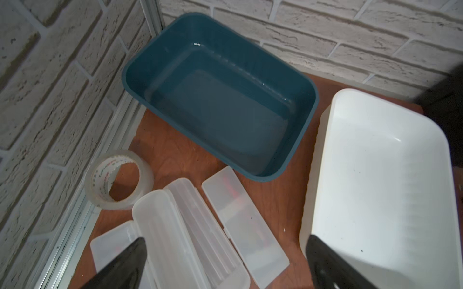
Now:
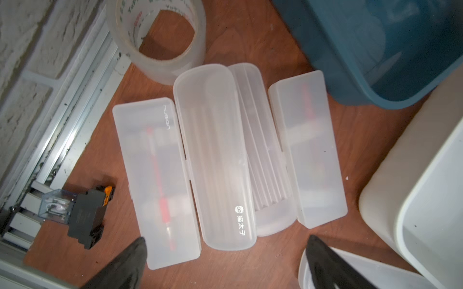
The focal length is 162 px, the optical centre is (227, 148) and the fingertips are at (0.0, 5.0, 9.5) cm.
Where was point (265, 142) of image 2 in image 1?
[209, 226]
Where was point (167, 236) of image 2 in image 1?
out of view
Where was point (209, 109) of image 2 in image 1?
[160, 217]
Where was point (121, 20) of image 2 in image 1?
[94, 185]
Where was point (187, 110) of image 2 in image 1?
[145, 224]
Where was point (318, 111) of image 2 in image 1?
[238, 190]
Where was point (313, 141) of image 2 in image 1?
[241, 213]
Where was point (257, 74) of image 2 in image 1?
[188, 182]
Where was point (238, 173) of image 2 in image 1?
[187, 261]
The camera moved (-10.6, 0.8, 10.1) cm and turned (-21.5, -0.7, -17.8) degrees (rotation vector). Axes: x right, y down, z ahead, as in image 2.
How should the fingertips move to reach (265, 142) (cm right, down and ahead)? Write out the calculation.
In image 1: (209, 226)
Lens distortion: small
With the camera's turn undone = (209, 226) rotated by (21.5, 0.7, 17.8) degrees = (201, 153)
Parallax in x = 201 - 265 = -64 px
Pixels from centre = 201 - 227 = -26 px
Depth = (focal length · move right - pixels from centre · move ahead) / parallax = (162 · (-10.6) - (-26) · 10.1) / (-64) = (-1717.2 - (-262.6)) / (-64) = -1454.6 / (-64) = 22.7 cm
Right of the camera = (x - centre x) · depth / focal length = (265 - 227) · 22.7 / 162 = 5.3 cm
Down from the camera = (y - centre y) · depth / focal length = (142 - 148) · 22.7 / 162 = -0.8 cm
Offset = (right, down, depth) - fingertips = (5.3, -0.8, 22.7) - (0.0, 5.0, 9.5) = (5.3, -5.8, 13.2) cm
If I closed now, would that point be between the fingertips? no
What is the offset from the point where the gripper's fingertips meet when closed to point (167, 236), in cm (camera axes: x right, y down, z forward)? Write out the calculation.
In image 1: out of view, so can't triangulate
Depth ≈ 21.6 cm
Right of the camera ≈ -8.0 cm
Down from the camera ≈ 10.9 cm
Offset = (right, down, depth) - fingertips = (-8.0, 10.9, 21.6) - (0.0, 5.0, 9.5) = (-8.0, 5.9, 12.1) cm
If I closed now, would that point be between the fingertips? no
